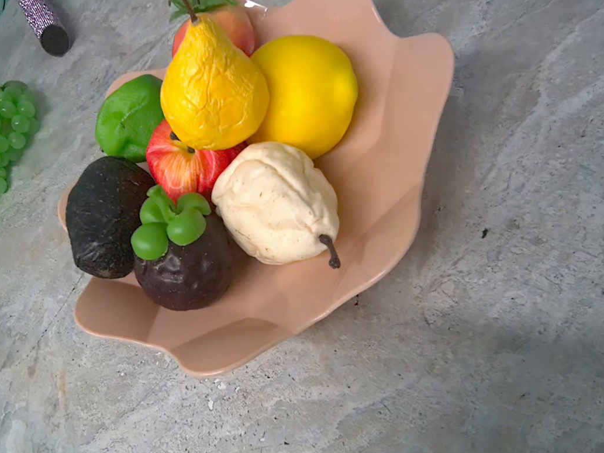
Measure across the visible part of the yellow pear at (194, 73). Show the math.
Actual size ≈ 4.6 cm
Opposite edges: (161, 105), (230, 41)
Size in pixels = √((230 - 161)² + (105 - 41)²) = 94 px
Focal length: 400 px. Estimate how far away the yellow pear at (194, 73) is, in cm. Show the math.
Depth = focal length × actual size / size in pixels = 400 × 4.6 / 94 = 19.6 cm
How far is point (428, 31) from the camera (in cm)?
27.4
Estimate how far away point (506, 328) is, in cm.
19.4
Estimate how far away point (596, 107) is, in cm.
21.0
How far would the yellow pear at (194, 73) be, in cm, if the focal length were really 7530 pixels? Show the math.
Depth = focal length × actual size / size in pixels = 7530 × 4.6 / 94 = 368.5 cm
